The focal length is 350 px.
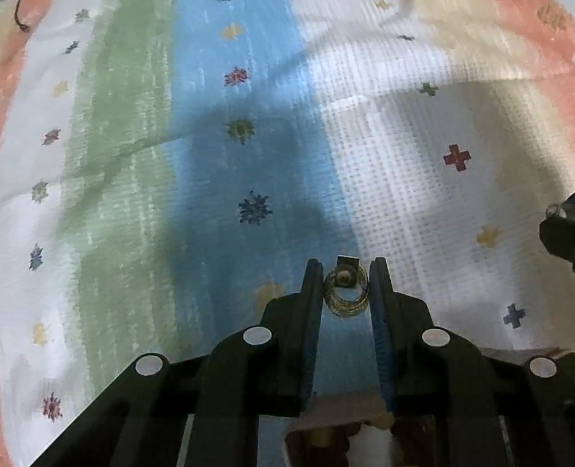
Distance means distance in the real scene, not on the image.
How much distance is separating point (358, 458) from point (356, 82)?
0.808 ft

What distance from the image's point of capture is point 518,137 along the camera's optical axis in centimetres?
20.9

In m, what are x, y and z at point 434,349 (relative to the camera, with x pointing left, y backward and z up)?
(-0.032, -0.072, -0.027)

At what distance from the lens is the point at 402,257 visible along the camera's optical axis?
202 millimetres

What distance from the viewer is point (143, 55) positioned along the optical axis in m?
0.275

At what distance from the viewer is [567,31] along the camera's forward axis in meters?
0.230

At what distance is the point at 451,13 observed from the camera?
24.5 cm

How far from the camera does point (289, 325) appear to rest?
87mm

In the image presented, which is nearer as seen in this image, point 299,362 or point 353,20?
point 299,362

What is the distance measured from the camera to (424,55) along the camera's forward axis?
9.13 inches

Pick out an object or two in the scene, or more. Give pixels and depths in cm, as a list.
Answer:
- open brown jewelry box (367, 461): 16.4 cm
- striped cloth (236, 105): 24.4 cm
- small setting (345, 295): 12.1 cm

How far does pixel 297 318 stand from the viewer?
0.088m

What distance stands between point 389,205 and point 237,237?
3.79 inches

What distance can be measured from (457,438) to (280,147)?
20.9 cm

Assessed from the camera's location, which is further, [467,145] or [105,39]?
[105,39]

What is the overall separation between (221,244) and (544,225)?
17.8cm

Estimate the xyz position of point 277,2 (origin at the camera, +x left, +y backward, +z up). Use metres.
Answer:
(0.017, -0.273, 0.209)

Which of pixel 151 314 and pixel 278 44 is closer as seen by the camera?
pixel 151 314
